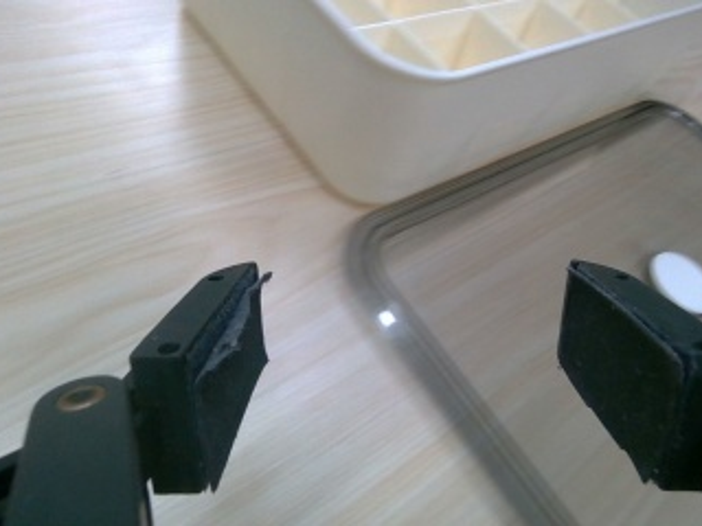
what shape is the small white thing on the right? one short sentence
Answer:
It looks round and flat, like a disc.
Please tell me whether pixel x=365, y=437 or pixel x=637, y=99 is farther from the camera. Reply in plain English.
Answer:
From the camera's viewpoint, the farther of pixel x=365, y=437 and pixel x=637, y=99 is pixel x=637, y=99.
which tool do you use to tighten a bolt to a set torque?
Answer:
a torque wrench
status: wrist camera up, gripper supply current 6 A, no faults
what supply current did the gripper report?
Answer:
6 A
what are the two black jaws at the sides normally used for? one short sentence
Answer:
They're used to grip and hold objects.
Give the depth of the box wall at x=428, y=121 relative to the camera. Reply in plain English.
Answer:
The camera's distance to the box wall at x=428, y=121 comes out to 17 centimeters.
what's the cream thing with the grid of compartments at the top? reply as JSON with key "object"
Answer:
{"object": "compartment box"}
